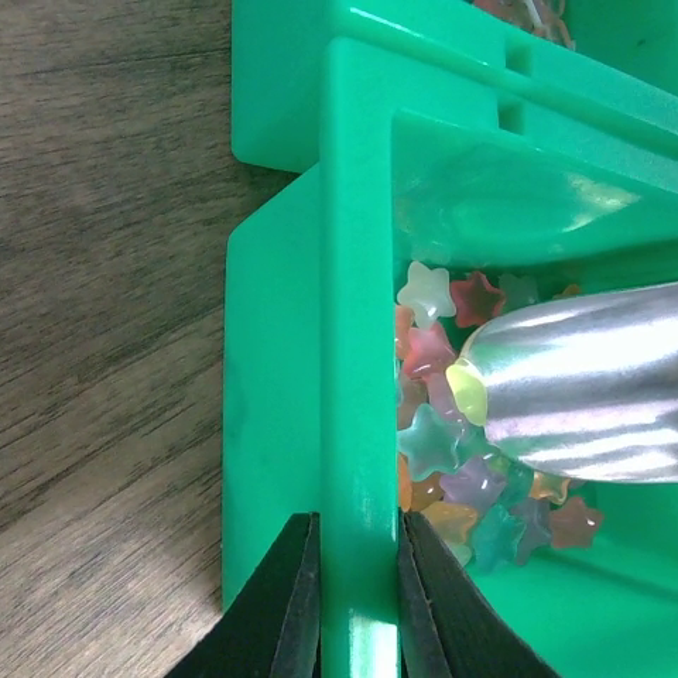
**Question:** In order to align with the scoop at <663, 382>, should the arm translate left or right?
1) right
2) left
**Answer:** 1)

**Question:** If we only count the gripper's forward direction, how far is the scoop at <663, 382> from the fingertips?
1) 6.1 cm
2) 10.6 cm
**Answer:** 1)

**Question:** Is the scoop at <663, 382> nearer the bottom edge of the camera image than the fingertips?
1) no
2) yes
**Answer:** 1)

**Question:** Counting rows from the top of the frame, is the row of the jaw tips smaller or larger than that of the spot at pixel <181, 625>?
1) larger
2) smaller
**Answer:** 2)

